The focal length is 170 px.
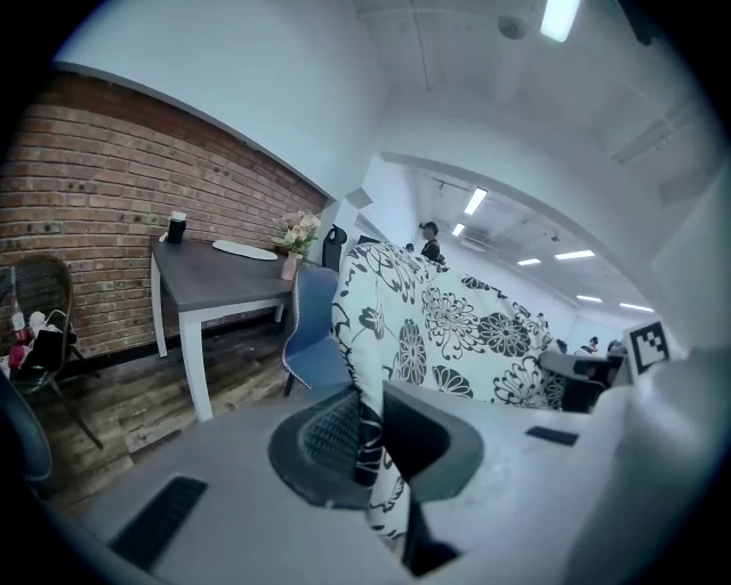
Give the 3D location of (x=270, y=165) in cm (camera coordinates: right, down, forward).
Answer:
(-70.1, -92.9, 99.4)

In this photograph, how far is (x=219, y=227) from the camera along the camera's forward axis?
3.009 ft

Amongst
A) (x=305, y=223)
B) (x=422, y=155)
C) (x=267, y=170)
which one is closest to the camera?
(x=305, y=223)

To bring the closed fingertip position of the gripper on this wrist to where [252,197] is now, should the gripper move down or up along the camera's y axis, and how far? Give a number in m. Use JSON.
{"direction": "up", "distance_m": 0.741}

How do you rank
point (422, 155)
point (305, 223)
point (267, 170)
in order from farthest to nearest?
point (422, 155) > point (267, 170) > point (305, 223)

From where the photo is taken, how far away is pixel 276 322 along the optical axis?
1.697 meters

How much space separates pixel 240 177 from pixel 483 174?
199.3cm

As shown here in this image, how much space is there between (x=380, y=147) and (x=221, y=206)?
5.366ft

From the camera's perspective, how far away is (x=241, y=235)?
1088 millimetres

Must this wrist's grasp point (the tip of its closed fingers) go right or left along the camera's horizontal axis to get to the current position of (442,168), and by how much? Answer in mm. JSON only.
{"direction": "right", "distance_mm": 767}

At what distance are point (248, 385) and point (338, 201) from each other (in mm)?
1760

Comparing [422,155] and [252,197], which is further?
[422,155]

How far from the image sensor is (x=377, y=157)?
1.553 metres

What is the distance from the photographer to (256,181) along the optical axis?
3.211 ft

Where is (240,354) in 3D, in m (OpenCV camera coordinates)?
(-0.943, 0.472, 1.085)

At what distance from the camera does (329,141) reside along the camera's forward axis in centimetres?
114.4

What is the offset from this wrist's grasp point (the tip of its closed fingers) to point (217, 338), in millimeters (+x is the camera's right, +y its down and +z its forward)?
(-1190, 319, 987)

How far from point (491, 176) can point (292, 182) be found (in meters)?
1.784

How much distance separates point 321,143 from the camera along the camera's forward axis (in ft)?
3.596

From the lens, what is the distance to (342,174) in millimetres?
1471

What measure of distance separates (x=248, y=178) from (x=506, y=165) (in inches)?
86.18

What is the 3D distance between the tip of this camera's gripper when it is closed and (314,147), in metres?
1.568

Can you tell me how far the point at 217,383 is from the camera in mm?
781

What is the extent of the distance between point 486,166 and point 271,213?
1972mm

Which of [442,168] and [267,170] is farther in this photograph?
[442,168]

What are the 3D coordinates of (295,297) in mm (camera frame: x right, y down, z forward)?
(-266, 21, 618)
